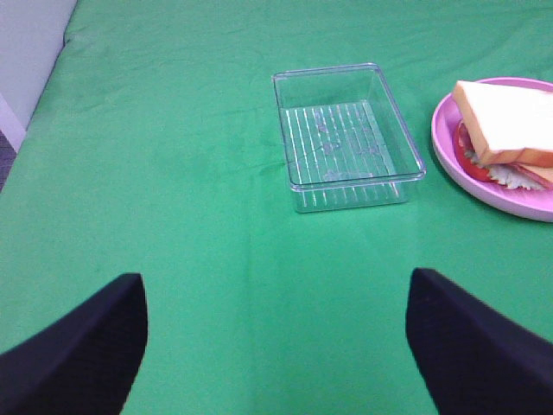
**Question:** The white toy bread slice seen at x=507, y=120 right of the gripper?
**Answer:** Yes

**Question:** The plate seen at x=521, y=202 right of the gripper?
**Answer:** Yes

**Question:** Would the hand remain short of the white toy bread slice seen at x=507, y=120 following a 0.54 m forward move along its axis?
**Answer:** No

**Question:** What is the distance between the camera and the plate seen at x=521, y=202? A rough figure will do.
**Answer:** 0.41 m

